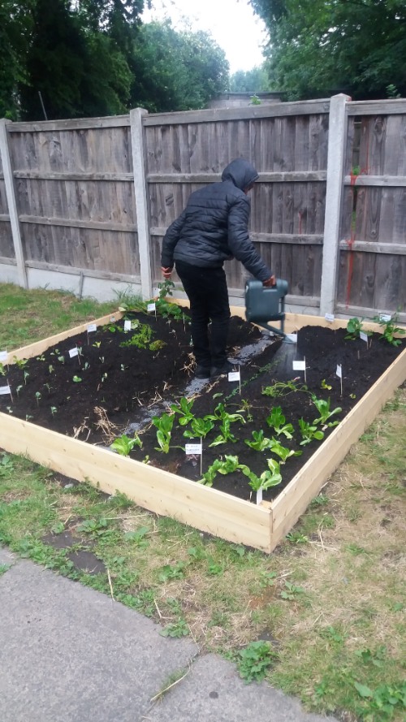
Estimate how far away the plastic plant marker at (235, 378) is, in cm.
409.8
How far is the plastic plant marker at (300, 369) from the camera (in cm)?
408.2
